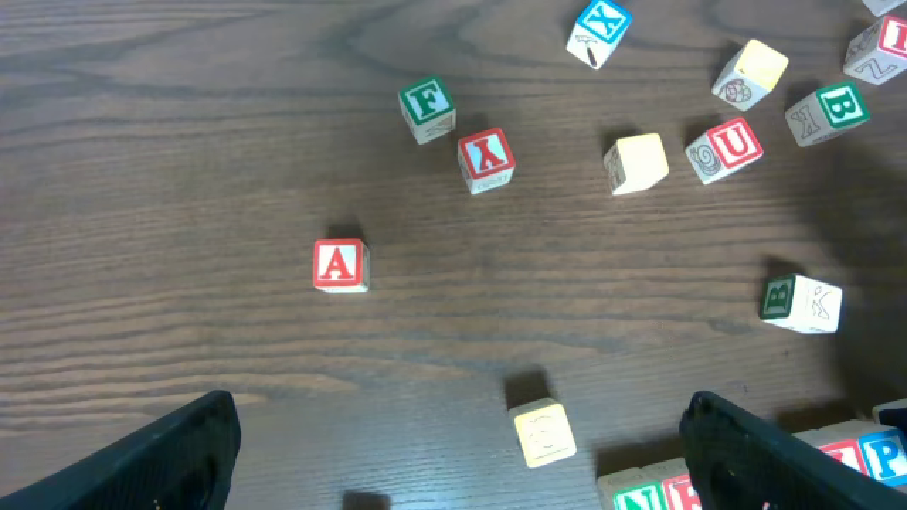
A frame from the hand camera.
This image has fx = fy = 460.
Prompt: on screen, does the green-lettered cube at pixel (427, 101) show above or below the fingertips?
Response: Above

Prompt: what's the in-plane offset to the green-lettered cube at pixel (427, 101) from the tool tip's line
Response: 1 inch left and 1 inch up

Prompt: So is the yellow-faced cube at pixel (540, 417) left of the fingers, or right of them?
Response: Right

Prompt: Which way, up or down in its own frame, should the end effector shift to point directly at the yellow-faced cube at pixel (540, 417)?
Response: Down

